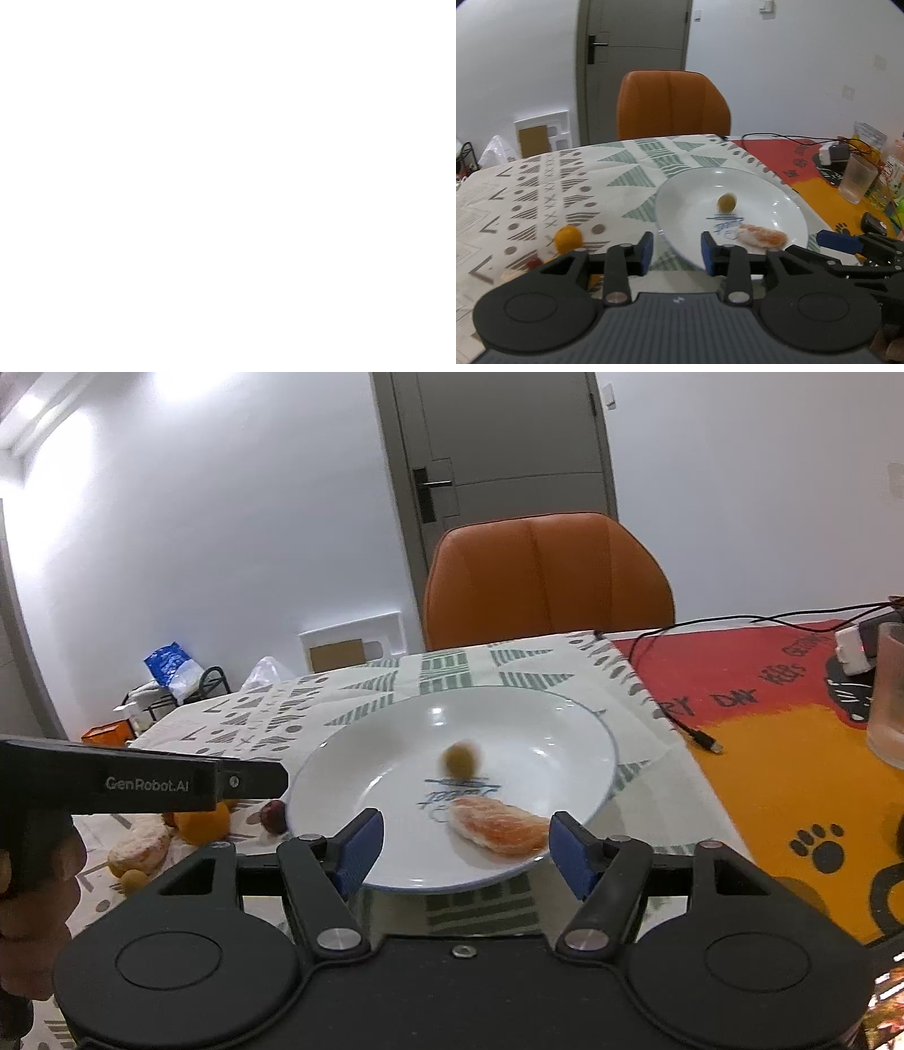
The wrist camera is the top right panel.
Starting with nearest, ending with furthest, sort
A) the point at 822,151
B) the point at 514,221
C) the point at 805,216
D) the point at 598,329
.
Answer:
1. the point at 598,329
2. the point at 514,221
3. the point at 805,216
4. the point at 822,151

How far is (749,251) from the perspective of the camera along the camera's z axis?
0.789 ft

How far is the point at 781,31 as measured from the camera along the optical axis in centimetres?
71.2

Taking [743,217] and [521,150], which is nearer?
[743,217]

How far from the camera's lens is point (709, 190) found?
322 millimetres

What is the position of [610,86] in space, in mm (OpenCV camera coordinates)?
(-516, -771, 1415)

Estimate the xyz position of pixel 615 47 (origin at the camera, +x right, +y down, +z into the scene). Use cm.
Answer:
(-47.2, -104.0, 124.5)

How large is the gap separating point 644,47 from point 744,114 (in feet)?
3.103

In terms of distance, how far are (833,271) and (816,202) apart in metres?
0.315

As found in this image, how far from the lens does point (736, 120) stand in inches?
47.65

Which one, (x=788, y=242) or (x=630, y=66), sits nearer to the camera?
(x=788, y=242)

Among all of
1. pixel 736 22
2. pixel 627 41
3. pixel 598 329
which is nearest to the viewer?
pixel 598 329

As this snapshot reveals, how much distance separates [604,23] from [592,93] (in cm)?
56.1

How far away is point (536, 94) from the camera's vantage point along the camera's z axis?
117.1cm

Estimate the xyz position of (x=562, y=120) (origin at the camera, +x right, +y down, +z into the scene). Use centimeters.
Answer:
(-89.1, -51.0, 136.3)

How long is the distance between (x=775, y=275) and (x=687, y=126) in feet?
2.595

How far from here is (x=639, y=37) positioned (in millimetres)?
1274

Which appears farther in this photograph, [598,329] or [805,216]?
[805,216]

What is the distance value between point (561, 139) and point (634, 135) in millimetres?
1116

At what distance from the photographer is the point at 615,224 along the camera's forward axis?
10.24 inches

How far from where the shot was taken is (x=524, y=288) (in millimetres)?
52

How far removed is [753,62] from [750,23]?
25.7 cm

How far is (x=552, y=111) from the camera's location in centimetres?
130.0
